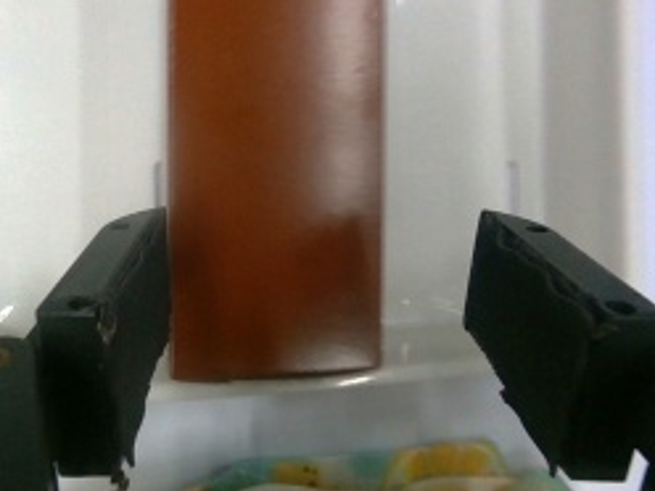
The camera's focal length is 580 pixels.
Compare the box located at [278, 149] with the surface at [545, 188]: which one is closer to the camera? box located at [278, 149]
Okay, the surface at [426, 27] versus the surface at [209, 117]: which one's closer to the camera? surface at [209, 117]
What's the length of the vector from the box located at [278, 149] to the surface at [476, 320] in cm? 5.3
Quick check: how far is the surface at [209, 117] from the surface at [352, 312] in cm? 5.3
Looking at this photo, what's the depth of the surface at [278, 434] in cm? 18.7
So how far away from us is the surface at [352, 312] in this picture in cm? 12.9
